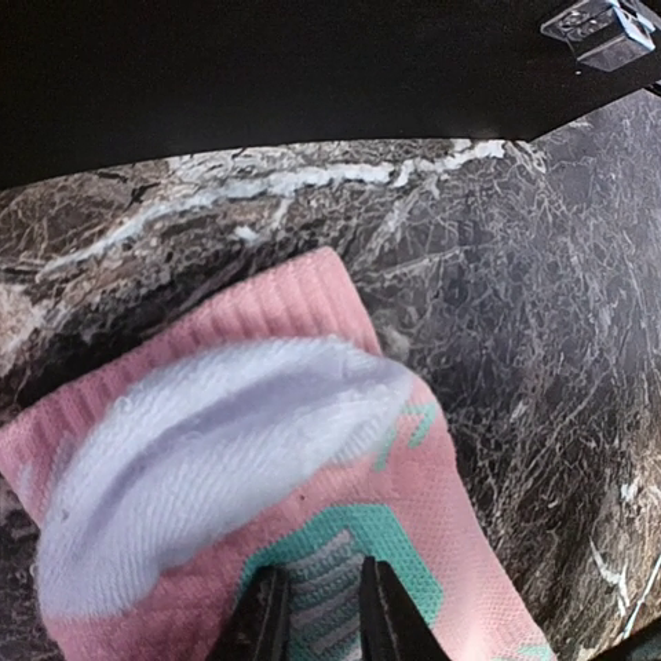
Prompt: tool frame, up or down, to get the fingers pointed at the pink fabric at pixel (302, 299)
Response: Up

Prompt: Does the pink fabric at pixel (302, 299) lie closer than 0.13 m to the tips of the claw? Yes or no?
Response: Yes

